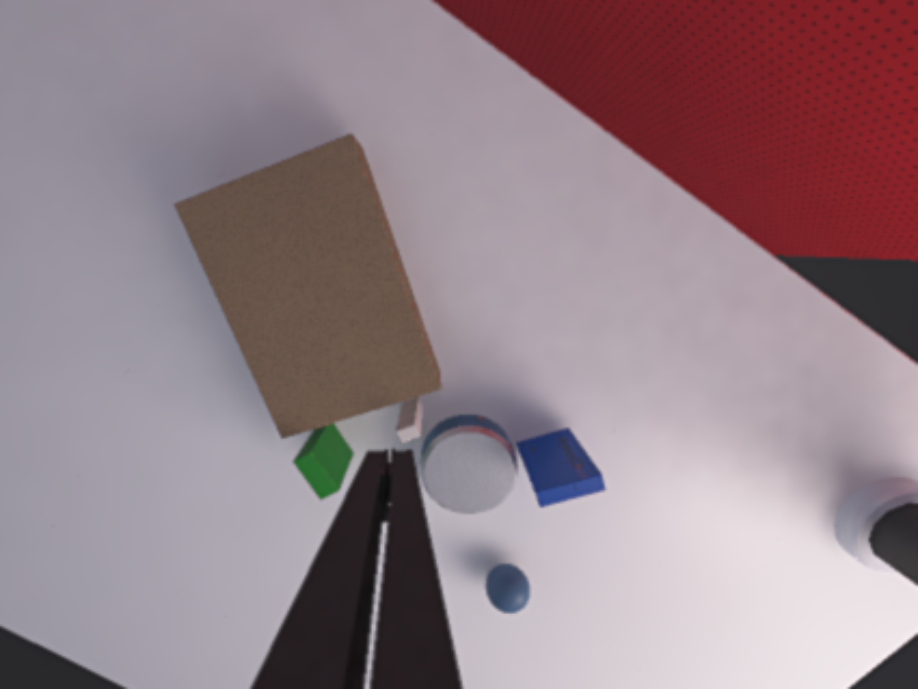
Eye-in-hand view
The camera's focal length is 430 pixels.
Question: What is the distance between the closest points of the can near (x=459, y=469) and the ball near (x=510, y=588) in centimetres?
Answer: 7.2 cm

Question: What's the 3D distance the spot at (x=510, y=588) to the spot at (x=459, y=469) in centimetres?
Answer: 12.9 cm

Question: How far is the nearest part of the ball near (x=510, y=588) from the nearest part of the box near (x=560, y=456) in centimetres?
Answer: 10.8 cm

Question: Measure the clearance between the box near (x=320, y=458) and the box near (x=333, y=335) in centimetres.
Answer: 1.0 cm

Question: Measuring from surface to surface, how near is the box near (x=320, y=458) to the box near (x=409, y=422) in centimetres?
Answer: 6.4 cm

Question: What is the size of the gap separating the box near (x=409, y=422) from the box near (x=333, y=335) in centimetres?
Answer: 1.5 cm

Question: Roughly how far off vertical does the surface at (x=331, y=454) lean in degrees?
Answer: 0 deg

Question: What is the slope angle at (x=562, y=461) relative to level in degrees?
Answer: 90 deg

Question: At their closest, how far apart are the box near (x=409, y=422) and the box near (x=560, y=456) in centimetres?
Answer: 9.2 cm

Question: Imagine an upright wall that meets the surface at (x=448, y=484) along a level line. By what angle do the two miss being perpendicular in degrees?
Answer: 0 deg

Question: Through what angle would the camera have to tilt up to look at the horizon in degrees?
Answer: 77 deg

